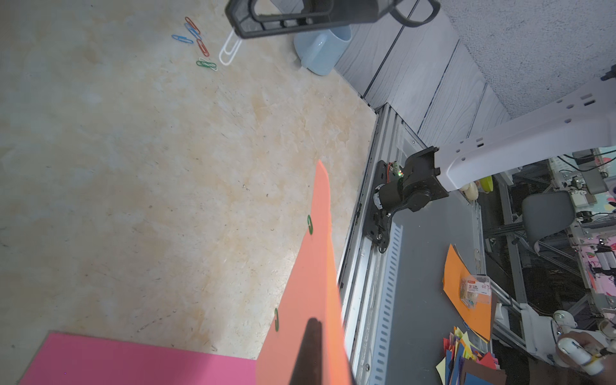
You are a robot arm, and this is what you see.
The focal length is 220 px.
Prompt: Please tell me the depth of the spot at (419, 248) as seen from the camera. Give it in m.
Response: Approximately 0.541 m.

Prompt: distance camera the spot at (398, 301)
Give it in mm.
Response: Approximately 446 mm.

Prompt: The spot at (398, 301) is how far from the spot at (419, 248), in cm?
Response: Approximately 15.5 cm.

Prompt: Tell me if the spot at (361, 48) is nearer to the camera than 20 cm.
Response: No.

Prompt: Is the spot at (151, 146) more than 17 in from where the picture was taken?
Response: No.

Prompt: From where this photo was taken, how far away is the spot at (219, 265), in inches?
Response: Approximately 10.7 in.

